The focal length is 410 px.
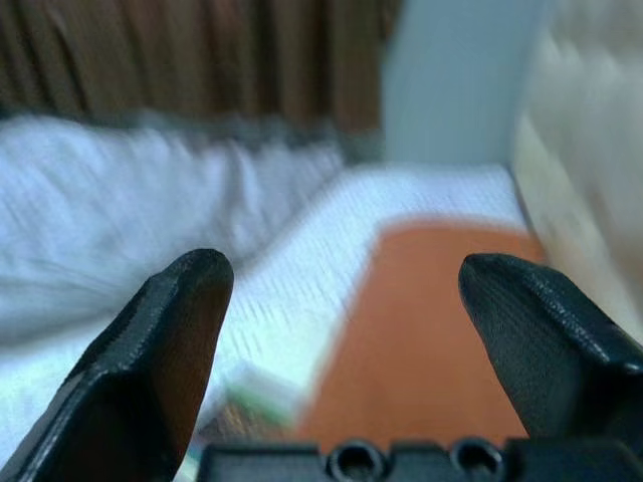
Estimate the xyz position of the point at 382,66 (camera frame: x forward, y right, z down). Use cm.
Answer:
(104.2, 15.7, -43.8)

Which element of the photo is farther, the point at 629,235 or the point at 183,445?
the point at 629,235

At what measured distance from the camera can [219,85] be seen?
1.118 metres

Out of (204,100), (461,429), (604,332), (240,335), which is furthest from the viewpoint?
(204,100)

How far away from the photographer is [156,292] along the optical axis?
7.5cm

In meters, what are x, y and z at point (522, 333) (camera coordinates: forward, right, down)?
(0.077, 0.038, 0.018)

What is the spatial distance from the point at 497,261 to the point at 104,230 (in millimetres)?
837

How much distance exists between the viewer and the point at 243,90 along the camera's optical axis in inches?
42.40

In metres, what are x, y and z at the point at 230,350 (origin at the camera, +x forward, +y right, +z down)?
(0.520, -0.116, 0.145)

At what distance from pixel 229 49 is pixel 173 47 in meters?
0.143

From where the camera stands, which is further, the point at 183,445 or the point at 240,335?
the point at 240,335

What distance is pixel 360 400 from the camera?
32.7cm

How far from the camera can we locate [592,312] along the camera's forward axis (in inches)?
2.67

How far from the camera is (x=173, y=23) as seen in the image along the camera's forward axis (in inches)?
39.97

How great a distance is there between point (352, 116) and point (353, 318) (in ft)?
2.286

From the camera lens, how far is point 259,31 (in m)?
1.024

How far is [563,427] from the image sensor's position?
67mm

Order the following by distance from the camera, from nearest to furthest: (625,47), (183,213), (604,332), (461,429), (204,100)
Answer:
(604,332), (461,429), (625,47), (183,213), (204,100)

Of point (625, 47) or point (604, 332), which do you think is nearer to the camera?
point (604, 332)

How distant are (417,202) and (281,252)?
1.144ft

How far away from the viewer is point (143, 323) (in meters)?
0.067

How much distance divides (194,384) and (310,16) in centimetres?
104.4

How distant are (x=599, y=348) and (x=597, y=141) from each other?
18.55 inches
